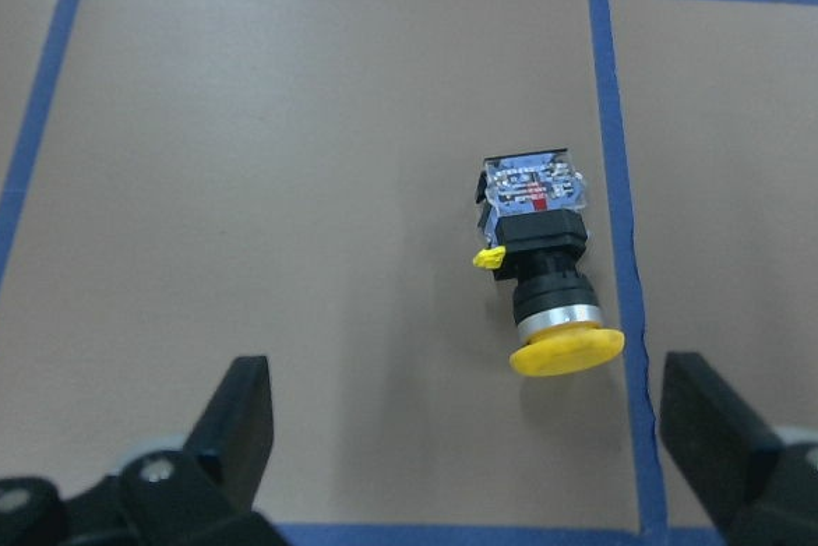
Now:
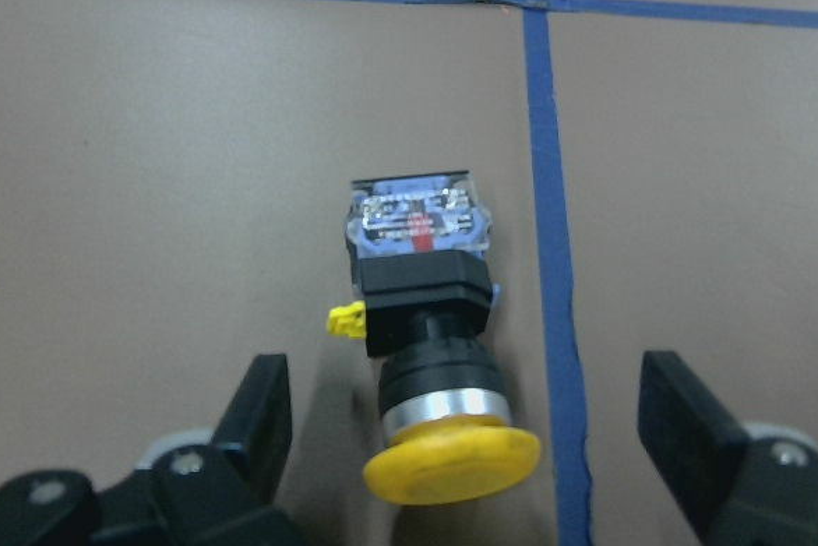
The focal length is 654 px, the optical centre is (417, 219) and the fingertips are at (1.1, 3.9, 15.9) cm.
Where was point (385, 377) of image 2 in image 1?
[519, 297]
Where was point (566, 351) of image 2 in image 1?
[629, 273]
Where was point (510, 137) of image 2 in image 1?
[582, 108]
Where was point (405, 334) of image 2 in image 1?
[531, 268]
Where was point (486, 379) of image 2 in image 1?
[588, 297]
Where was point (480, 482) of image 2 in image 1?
[586, 361]
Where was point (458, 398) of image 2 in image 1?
[572, 311]
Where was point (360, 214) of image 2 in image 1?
[494, 183]
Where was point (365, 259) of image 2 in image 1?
[501, 217]
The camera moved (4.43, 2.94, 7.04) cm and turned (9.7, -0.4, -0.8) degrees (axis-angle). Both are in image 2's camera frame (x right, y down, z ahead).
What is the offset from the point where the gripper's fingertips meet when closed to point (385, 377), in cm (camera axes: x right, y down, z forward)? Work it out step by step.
In image 1: (519, 297)
Lens distortion: small
Corrected for the turn = (519, 297) rotated by (-9.7, 0.4, 0.8) degrees = (526, 414)
Shift in x = 526 − 385 = 141 px
Pixels from centre = 526 − 417 = 109 px
Depth = (focal length × move right − pixels from centre × move ahead) ÷ shift = (654 × 4.43 − 109 × 7.04) ÷ 141 = (2897.22 − 767.36) ÷ 141 = 2129.86 ÷ 141 = 15.1 cm
Right of the camera = (x − centre x) × depth ÷ focal length = (385 − 417) × 15.1 ÷ 654 = -0.7 cm
Down from the camera = (y − centre y) × depth ÷ focal length = (377 − 219) × 15.1 ÷ 654 = 3.6 cm
From the fingertips = (right, down, depth) − fingertips = (-0.7, 3.6, 15.1) − (1.1, 3.9, 15.9) = (-1.8, -0.3, -0.8) cm
Between the fingers? yes
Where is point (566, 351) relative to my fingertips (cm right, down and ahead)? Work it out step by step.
In image 1: (629, 273)
Lens distortion: small
Corrected for the turn = (629, 273) rotated by (-9.7, 0.4, 0.8) degrees = (639, 391)
Shift in x = 639 − 566 = 73 px
Pixels from centre = 639 − 417 = 222 px
Depth = (focal length × move right − pixels from centre × move ahead) ÷ shift = (654 × 4.43 − 222 × 7.04) ÷ 73 = (2897.22 − 1562.88) ÷ 73 = 1334.34 ÷ 73 = 18.3 cm
Right of the camera = (x − centre x) × depth ÷ focal length = (566 − 417) × 18.3 ÷ 654 = 4.2 cm
Down from the camera = (y − centre y) × depth ÷ focal length = (351 − 219) × 18.3 ÷ 654 = 3.7 cm
From the fingertips = (right, down, depth) − fingertips = (4.2, 3.7, 18.3) − (1.1, 3.9, 15.9) = (3.1, -0.2, 2.4) cm
Between the fingers? no
